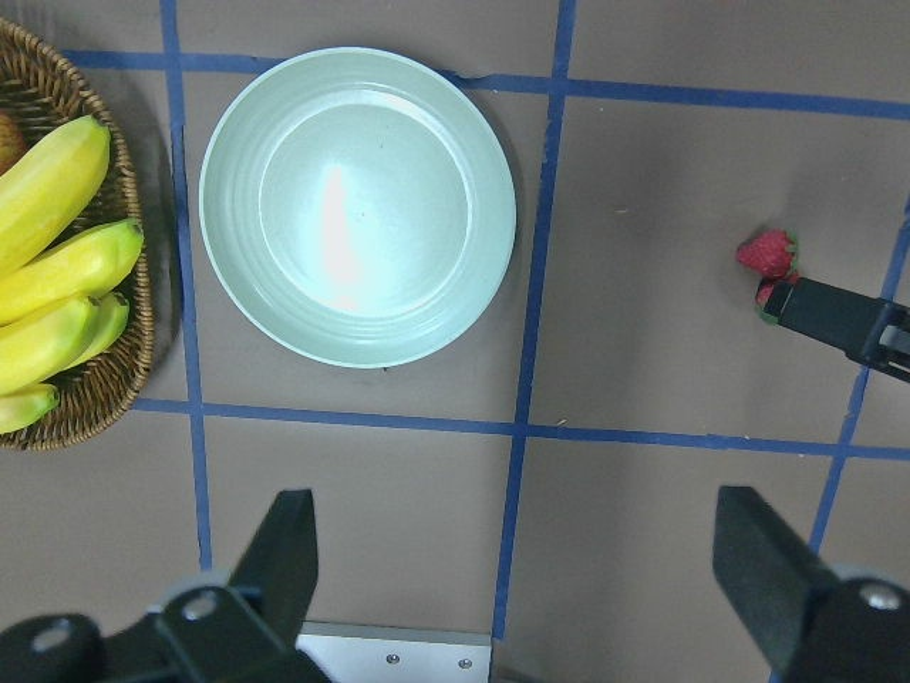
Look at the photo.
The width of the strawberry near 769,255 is 0.035 m.
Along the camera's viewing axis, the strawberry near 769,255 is 0.414 m out.
